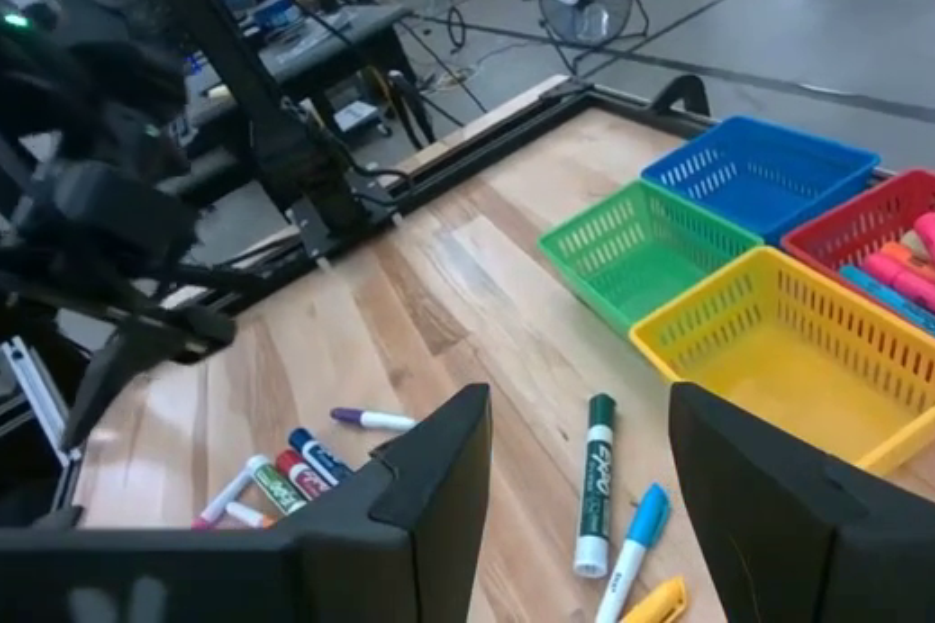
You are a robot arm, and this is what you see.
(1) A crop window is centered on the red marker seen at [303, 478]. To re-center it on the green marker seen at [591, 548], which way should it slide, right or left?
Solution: right
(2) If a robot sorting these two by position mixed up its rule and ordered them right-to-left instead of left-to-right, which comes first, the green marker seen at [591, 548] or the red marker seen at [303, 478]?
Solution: the green marker
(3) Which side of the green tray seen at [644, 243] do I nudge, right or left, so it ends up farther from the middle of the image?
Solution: left
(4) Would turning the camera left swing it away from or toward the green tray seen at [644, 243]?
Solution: away from
